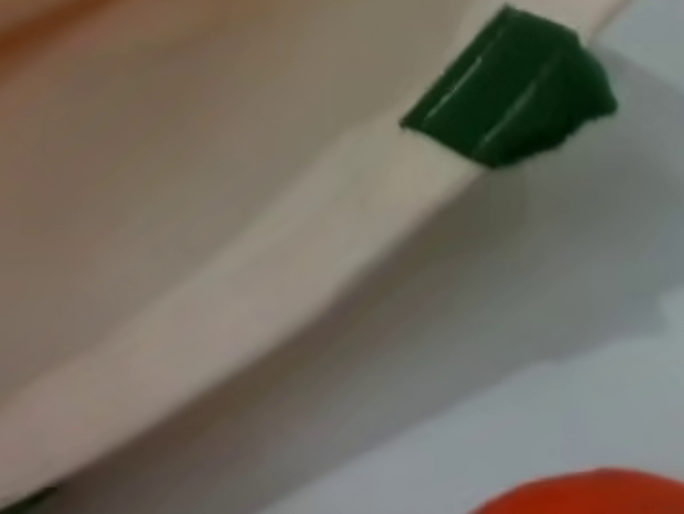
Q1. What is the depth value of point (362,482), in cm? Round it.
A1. Point (362,482) sits about 26 centimetres away.

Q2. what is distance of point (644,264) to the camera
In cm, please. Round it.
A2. Roughly 29 centimetres from the viewpoint.

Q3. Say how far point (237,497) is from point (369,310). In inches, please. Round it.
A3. Roughly 2 inches.

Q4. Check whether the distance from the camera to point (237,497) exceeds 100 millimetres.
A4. Yes.

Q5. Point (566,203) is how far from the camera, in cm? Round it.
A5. Close to 31 centimetres.

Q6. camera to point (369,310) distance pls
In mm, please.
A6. Approximately 295 millimetres.

